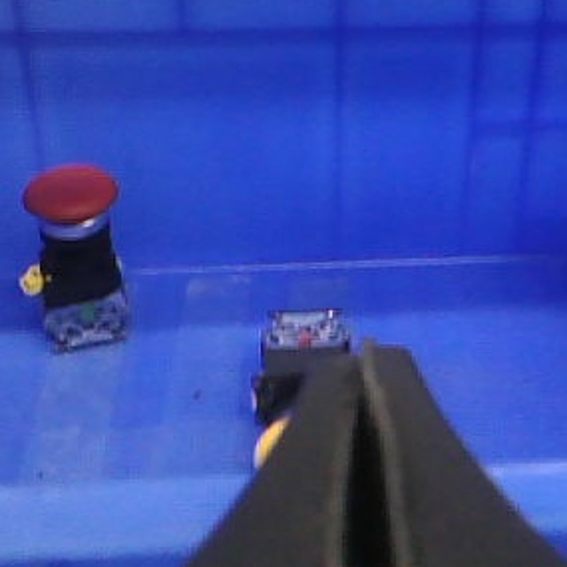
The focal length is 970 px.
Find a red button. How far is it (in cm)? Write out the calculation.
Pixel: (72, 191)
Edge pixels: (24, 194), (116, 194)
Span in the image = 116 - 24 = 92 px
True span ~ 3.6 cm
Distance from the camera = focal length * true span / span in the image = 970 * 3.6 / 92 = 38.0 cm
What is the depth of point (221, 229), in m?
0.466
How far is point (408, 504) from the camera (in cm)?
8.1
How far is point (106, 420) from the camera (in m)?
0.387
